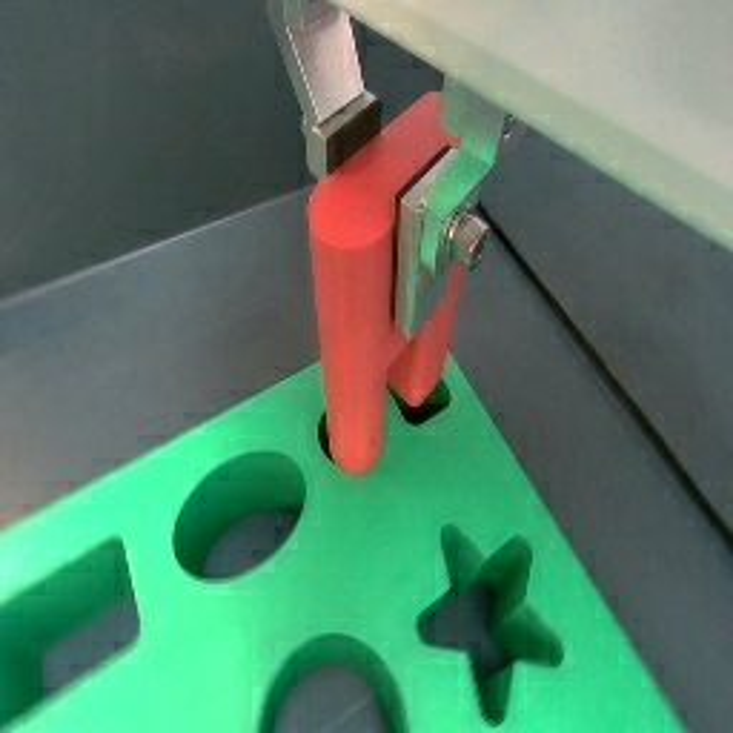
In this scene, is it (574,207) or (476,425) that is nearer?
(476,425)

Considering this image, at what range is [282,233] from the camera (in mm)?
335

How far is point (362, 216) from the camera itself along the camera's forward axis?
0.117 m

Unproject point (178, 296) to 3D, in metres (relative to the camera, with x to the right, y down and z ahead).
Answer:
(-0.121, -0.035, 0.301)

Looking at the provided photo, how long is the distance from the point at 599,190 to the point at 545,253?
0.046 metres

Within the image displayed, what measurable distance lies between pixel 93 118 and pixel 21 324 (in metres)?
0.108

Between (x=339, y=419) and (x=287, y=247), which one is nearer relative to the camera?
(x=339, y=419)

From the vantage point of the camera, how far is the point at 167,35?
0.266 meters

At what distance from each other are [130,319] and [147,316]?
0.011 meters

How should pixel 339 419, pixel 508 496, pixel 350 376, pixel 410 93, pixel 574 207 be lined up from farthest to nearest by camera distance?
pixel 410 93
pixel 574 207
pixel 508 496
pixel 339 419
pixel 350 376

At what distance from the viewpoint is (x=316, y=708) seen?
197mm

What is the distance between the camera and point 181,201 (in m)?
0.317

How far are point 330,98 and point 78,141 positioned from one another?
225 mm

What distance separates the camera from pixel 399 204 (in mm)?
118

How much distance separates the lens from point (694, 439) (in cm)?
25.9

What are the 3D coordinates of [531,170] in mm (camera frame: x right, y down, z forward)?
(127, -108, 327)

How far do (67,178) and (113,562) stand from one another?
0.189m

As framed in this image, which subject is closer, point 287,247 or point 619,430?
point 619,430

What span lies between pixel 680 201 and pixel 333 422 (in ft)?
0.419

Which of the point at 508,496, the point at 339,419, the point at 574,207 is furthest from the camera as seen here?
the point at 574,207

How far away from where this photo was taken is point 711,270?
255mm

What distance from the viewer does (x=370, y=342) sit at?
137mm

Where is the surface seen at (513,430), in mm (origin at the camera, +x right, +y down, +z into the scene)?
(95, 30, 273)
